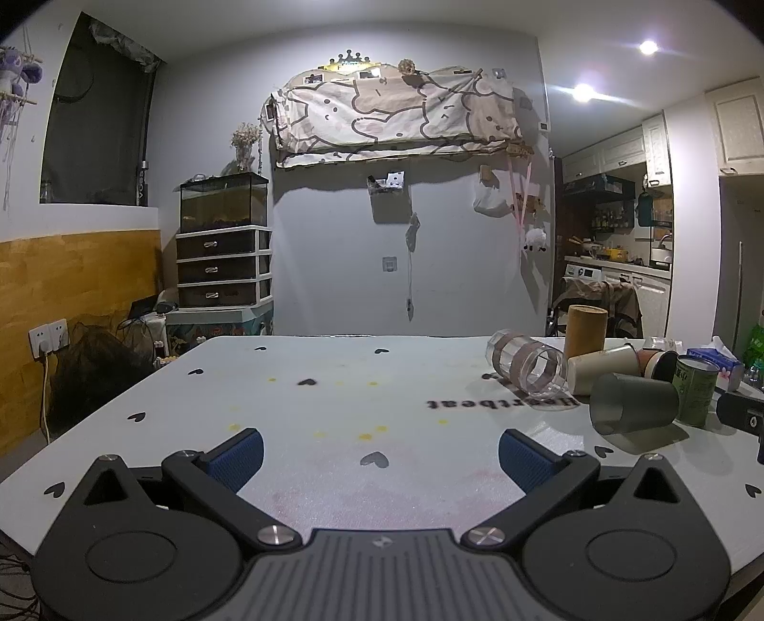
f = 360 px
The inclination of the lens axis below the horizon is 11°.
